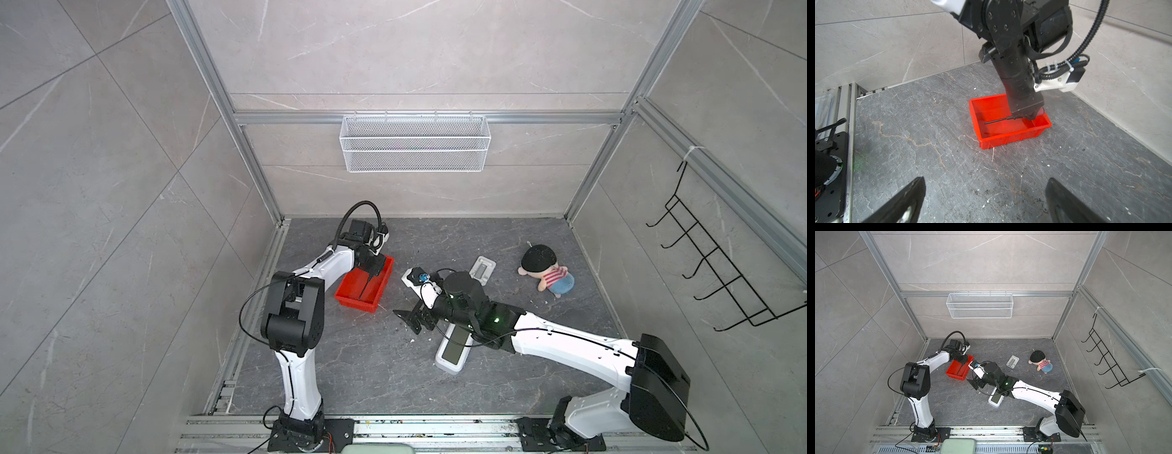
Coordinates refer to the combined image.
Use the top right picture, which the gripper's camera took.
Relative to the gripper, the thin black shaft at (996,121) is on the right.
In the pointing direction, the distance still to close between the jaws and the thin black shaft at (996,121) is 270 millimeters.
